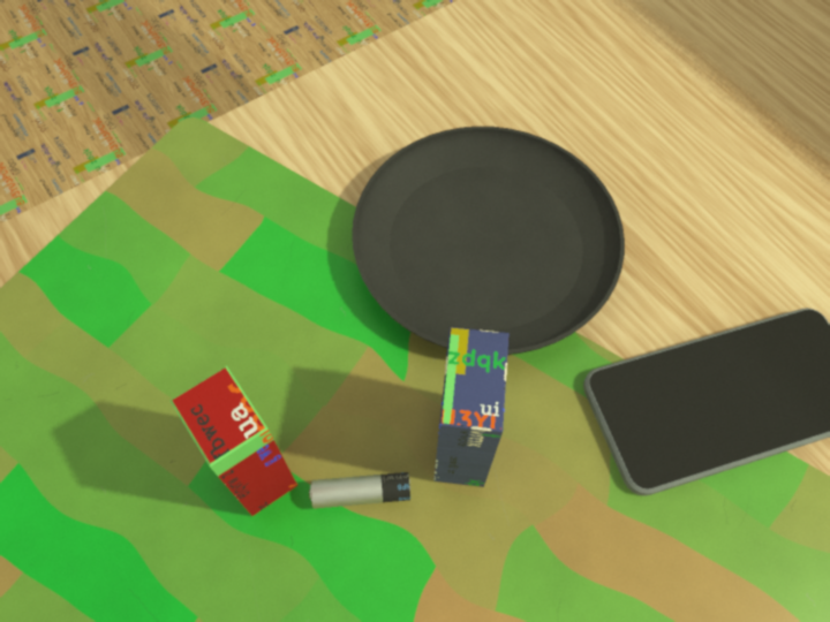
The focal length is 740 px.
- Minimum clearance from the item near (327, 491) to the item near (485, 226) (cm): 7.0
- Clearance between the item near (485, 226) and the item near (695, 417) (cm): 2.3
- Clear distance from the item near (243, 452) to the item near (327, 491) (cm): 0.8
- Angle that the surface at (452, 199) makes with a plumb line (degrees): 90
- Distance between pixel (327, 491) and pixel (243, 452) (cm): 7.6
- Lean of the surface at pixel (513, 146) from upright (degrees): 55
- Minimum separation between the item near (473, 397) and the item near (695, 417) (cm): 5.3
